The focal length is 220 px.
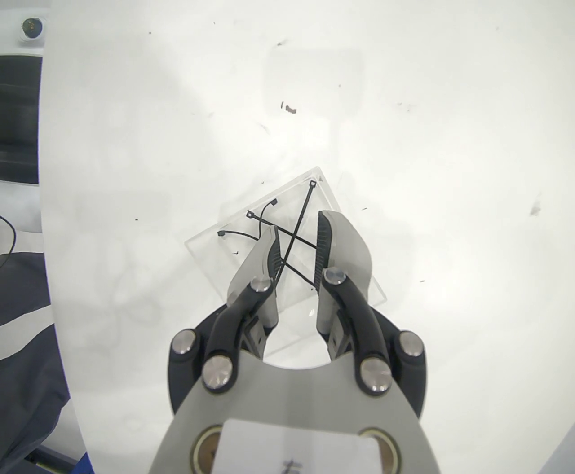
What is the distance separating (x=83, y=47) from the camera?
13.1cm

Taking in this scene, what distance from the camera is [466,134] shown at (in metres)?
0.133

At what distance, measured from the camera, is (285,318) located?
161 mm

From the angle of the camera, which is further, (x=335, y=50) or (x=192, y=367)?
(x=335, y=50)

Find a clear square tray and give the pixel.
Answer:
(225, 265)

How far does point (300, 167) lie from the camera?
14.1cm

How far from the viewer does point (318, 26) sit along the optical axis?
0.125 meters

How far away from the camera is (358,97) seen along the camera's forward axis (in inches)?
5.19

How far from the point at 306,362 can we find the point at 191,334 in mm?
129

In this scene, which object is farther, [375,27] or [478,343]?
[478,343]

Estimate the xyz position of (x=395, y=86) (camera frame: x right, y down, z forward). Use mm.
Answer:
(66, -87, 130)

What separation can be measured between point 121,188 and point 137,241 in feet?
0.129

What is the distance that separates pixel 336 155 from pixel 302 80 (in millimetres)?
51

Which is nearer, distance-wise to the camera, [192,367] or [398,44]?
[192,367]

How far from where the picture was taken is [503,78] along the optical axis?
0.126 m

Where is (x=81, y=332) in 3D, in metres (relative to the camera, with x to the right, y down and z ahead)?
(-0.183, 0.093, 0.173)

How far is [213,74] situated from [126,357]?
0.234 m

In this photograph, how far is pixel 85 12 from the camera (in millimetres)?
126
